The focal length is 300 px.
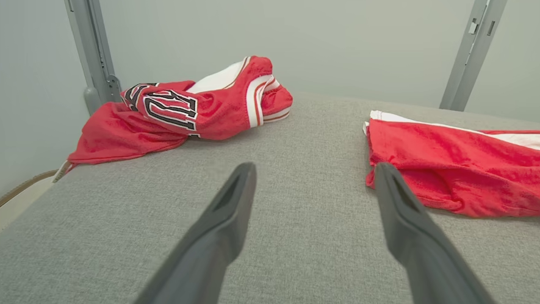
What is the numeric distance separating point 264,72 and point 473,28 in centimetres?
62.3

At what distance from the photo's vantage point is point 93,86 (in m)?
0.843

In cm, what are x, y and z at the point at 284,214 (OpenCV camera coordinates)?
(1.4, 5.8, 27.5)

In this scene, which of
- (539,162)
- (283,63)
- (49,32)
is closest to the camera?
(539,162)

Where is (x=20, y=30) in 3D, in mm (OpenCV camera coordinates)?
(-477, -232, 610)

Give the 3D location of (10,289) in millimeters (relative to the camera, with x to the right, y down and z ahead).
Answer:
(-190, 101, 230)

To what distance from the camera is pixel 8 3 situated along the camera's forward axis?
57.9 cm

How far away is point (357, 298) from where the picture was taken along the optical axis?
0.213 meters

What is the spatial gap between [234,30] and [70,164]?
21.98 inches

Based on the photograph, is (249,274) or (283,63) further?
(283,63)

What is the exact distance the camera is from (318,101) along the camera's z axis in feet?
1.632

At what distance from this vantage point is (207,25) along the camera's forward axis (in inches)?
32.30

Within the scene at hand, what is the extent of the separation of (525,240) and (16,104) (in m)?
0.832

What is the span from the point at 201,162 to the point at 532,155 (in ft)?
1.270

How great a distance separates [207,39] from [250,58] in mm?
469

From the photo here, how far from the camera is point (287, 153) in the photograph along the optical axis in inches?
13.90

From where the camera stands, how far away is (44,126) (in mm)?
693

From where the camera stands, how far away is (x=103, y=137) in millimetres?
363

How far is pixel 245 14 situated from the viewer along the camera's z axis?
787 millimetres

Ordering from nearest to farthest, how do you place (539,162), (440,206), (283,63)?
(440,206)
(539,162)
(283,63)

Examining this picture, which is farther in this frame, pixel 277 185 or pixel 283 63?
pixel 283 63

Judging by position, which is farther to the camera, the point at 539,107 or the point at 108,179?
the point at 539,107

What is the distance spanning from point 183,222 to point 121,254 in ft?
0.169
